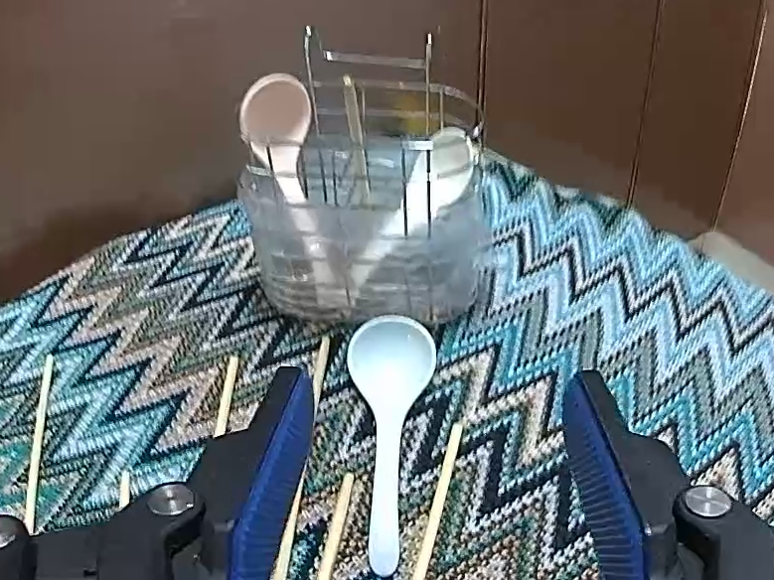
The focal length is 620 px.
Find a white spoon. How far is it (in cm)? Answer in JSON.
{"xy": [450, 165], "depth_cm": 36.2}
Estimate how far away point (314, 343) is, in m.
0.370
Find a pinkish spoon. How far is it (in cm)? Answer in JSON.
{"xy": [276, 120], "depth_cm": 35.3}
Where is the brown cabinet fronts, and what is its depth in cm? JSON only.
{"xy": [147, 66], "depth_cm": 41.9}
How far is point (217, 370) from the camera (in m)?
0.345
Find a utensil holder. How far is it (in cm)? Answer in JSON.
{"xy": [366, 234], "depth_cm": 34.0}
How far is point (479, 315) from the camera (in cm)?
39.3
